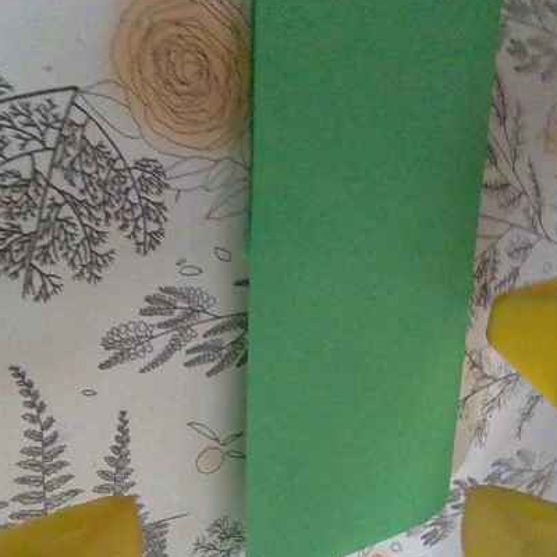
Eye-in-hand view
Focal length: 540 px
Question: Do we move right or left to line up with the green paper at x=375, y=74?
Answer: For the green paper at x=375, y=74, it's right.

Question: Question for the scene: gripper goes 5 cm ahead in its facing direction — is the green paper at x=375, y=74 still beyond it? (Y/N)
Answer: Y

